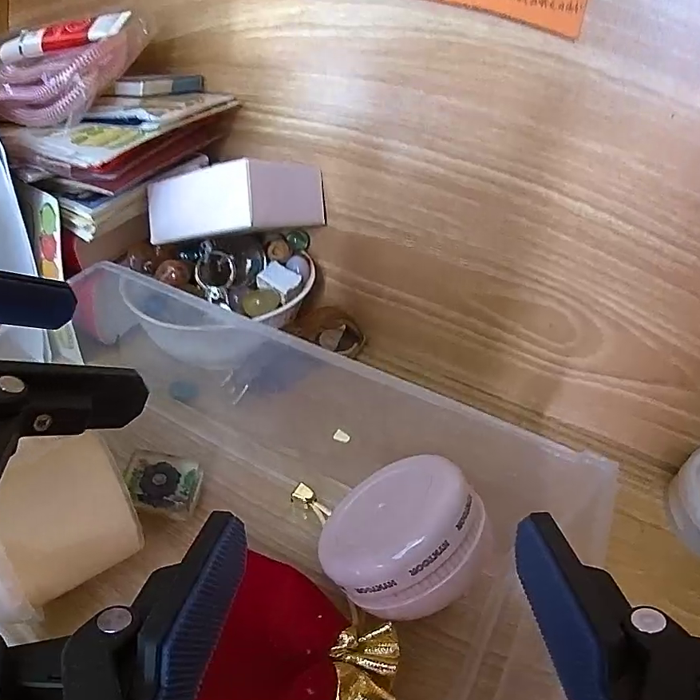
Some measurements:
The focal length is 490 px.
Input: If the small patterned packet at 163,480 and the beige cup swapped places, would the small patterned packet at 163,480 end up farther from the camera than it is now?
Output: no
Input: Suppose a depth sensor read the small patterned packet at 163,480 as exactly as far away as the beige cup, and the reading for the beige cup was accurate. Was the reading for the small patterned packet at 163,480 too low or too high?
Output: too low
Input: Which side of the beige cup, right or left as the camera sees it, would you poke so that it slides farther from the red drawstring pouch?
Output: right
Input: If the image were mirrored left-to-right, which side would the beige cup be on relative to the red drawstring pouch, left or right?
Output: right
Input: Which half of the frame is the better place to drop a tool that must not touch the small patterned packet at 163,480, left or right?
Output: right
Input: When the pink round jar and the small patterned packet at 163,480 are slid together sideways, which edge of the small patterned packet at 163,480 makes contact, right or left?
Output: right
